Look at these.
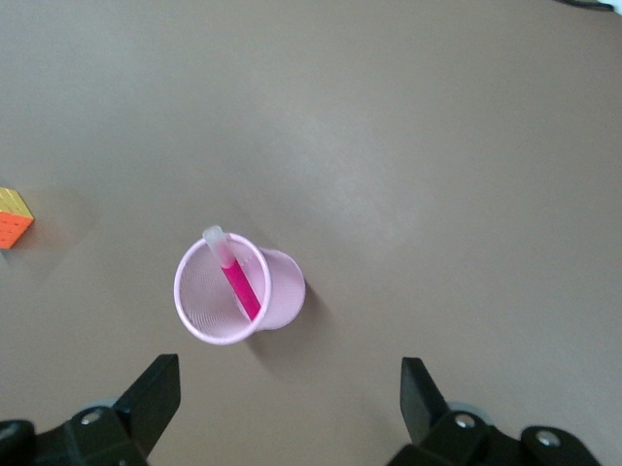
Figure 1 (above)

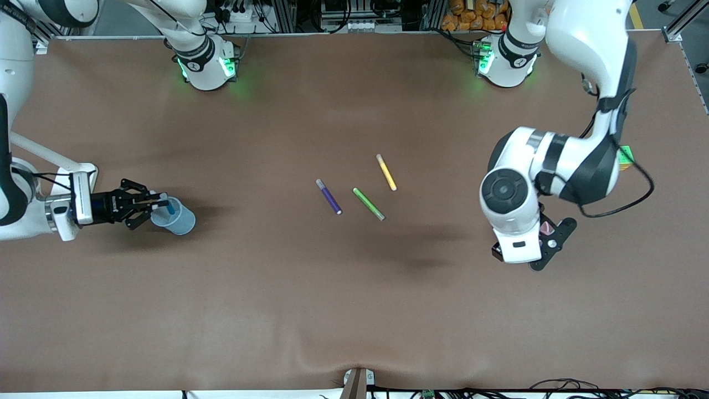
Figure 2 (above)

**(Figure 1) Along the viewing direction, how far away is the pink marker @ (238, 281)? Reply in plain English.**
The distance from the camera to the pink marker @ (238, 281) is 32.7cm.

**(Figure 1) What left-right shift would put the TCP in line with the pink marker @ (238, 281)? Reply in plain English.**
Compared with the fingertips, the pink marker @ (238, 281) sits off to the side by 5.5cm left.

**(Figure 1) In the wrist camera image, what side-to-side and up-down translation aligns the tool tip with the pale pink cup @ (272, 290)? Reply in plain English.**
To face the pale pink cup @ (272, 290) head-on, the hand should translate 2.2cm left and 0.9cm up.

